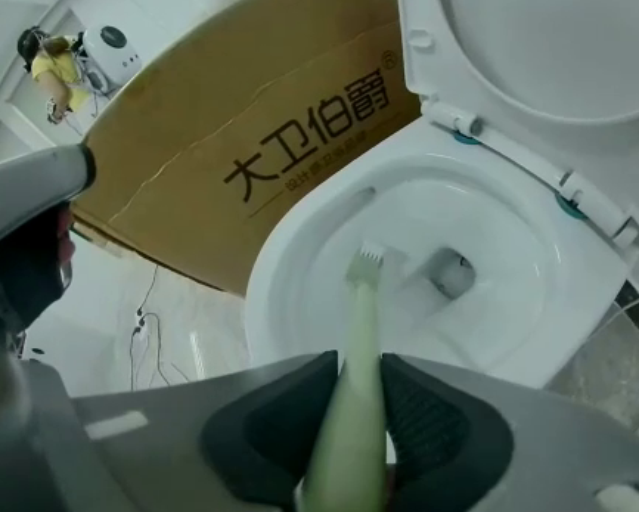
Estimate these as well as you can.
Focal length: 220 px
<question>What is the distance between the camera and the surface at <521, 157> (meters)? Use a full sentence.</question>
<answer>The surface at <521, 157> has a depth from the camera of 0.176 meters.</answer>
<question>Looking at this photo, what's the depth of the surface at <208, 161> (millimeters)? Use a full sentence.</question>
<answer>Along the camera's viewing axis, the surface at <208, 161> is 326 millimeters out.</answer>
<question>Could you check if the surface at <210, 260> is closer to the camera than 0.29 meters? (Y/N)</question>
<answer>N</answer>
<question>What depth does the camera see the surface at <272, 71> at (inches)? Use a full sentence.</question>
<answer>The camera is separated from the surface at <272, 71> by 10.4 inches.</answer>
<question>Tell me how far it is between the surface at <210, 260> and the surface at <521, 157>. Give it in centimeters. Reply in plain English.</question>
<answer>Straight-line distance, the surface at <210, 260> to the surface at <521, 157>: 54.9 centimeters.</answer>
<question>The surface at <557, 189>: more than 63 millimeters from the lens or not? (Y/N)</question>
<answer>Y</answer>
